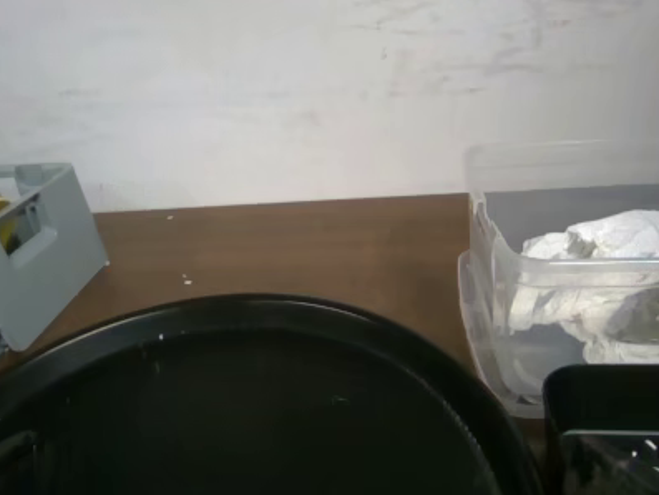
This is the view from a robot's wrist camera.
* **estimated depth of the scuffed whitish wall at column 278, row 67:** 22.4 inches
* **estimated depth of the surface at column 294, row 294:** 18.1 inches
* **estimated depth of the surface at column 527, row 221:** 17.7 inches
